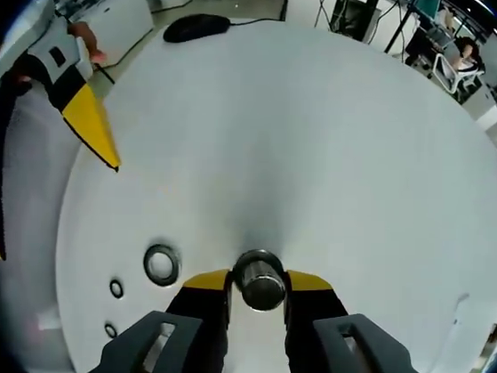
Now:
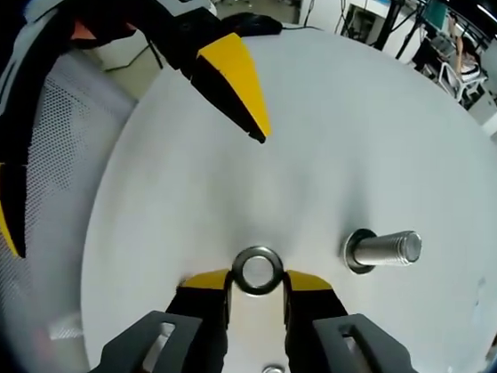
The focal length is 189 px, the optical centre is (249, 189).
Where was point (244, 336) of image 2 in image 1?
hidden
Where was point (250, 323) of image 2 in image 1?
hidden
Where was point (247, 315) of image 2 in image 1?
hidden
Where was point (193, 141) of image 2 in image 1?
[122, 159]
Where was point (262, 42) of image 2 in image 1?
[205, 44]
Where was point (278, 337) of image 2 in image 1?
hidden
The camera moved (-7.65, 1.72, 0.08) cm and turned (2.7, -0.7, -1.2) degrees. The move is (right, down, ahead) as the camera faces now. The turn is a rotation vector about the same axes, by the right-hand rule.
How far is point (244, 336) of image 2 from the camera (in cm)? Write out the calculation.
Same point in image 1: hidden, so can't triangulate
Depth ≈ 10.9 cm
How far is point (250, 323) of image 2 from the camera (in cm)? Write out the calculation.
Same point in image 1: hidden, so can't triangulate
Depth ≈ 11.2 cm
